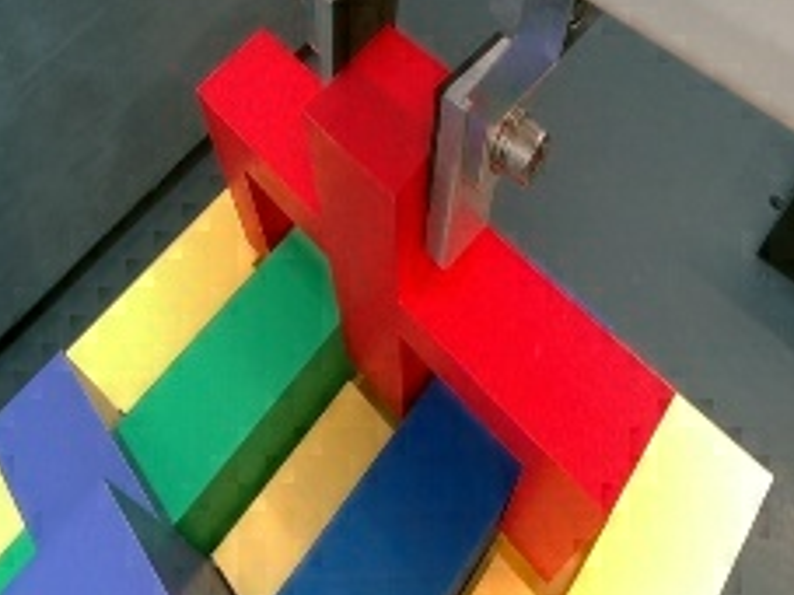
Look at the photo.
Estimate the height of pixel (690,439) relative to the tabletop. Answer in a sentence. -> It's 5.4 centimetres up.
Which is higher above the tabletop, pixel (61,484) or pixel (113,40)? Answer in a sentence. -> It's pixel (61,484).
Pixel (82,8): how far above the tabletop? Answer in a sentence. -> Its height is 7.1 centimetres.
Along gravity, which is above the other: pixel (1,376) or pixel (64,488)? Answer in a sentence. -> Pixel (64,488) is higher.
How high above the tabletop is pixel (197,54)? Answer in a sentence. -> Its height is 3.4 centimetres.
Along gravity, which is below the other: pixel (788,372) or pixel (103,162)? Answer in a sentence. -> Pixel (788,372) is lower.
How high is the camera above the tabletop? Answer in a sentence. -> The camera is at 25.0 centimetres.
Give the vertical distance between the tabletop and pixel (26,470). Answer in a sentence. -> It's 9.7 centimetres up.
